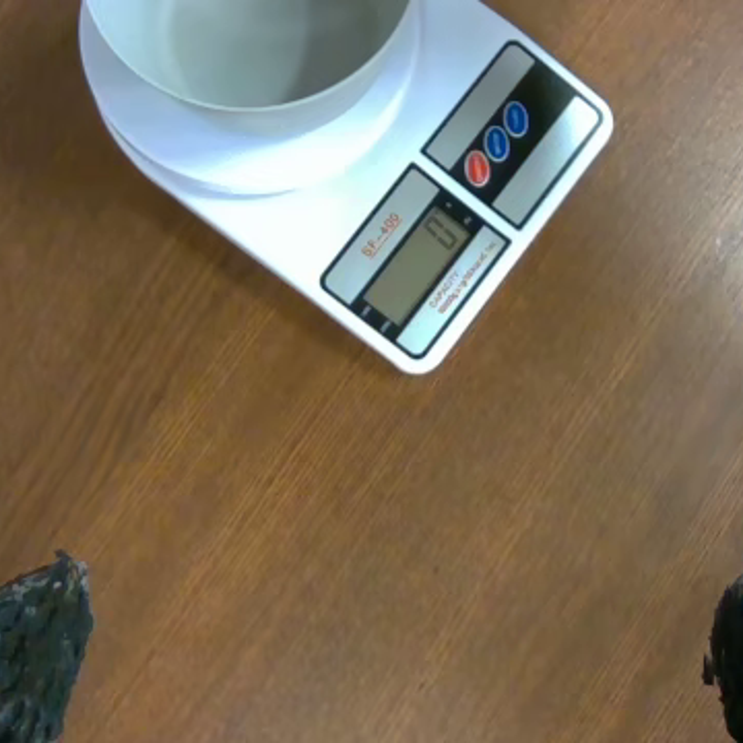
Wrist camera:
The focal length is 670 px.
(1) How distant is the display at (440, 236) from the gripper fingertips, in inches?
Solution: 9
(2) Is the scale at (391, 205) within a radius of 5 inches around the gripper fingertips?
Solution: no
